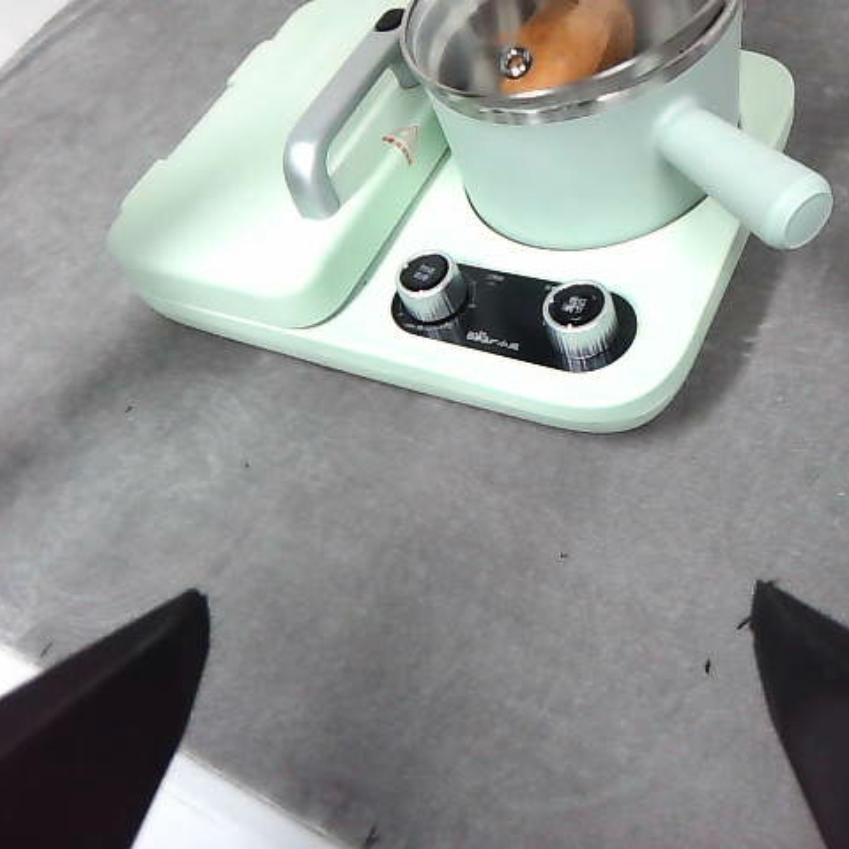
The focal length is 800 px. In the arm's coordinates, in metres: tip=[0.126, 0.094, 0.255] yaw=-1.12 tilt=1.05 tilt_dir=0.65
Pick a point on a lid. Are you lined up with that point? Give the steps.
Lid: at (497, 61)
Spot straight below the gripper: below the image
Gap right in the image ≈ -0.025 m
Gap up in the image ≈ 0.342 m
Image right, in the arm's axes = (cos(yaw), sin(yaw)) = (cos(-1.12), sin(-1.12)) = (0.436, -0.900)
Image up, in the arm's axes = (-sin(yaw), cos(yaw)) = (0.900, 0.436)
Move = gap right × image right + gap up × image up = -0.025 × (0.436, -0.900) + 0.342 × (0.900, 0.436) = (0.297, 0.172) m
Target = tip + move = (0.126, 0.094) + (0.297, 0.172) = (0.423, 0.266) m
Length of the move = √(0.297² + 0.172²) = 0.343 m
Lined up (within 0.02 m)? 0.343 ≥ 0.02, so no
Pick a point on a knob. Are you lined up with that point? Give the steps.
Knob: at (432, 287)
Spot straight below the gripper: below the image
Gap right in the image ≈ -0.078 m
Gap up in the image ≈ 0.250 m
Image right, in the arm's axes = (cos(yaw), sin(yaw)) = (cos(-1.12), sin(-1.12)) = (0.436, -0.900)
Image up, in the arm's axes = (-sin(yaw), cos(yaw)) = (0.900, 0.436)
Move = gap right × image right + gap up × image up = -0.078 × (0.436, -0.900) + 0.250 × (0.900, 0.436) = (0.191, 0.179) m
Target = tip + move = (0.126, 0.094) + (0.191, 0.179) = (0.317, 0.273) m
Length of the move = √(0.191² + 0.179²) = 0.262 m
Lined up (within 0.02 m)? 0.262 ≥ 0.02, so no
